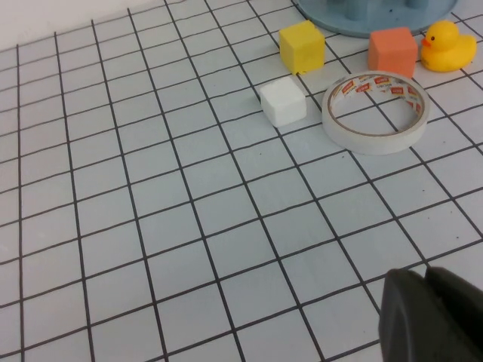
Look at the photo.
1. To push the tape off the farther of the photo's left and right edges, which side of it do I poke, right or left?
right
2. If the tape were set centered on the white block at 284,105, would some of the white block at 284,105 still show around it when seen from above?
no
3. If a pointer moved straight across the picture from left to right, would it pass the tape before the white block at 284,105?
no
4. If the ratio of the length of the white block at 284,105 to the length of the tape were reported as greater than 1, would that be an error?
yes
